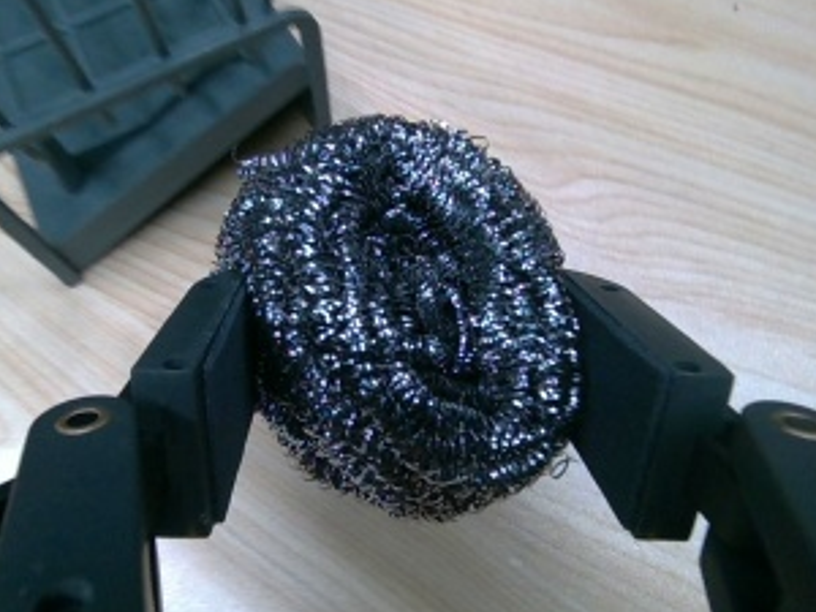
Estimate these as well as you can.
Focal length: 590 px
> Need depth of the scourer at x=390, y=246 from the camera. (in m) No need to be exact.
About 0.09 metres.
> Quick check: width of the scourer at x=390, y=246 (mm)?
Around 48 millimetres across.
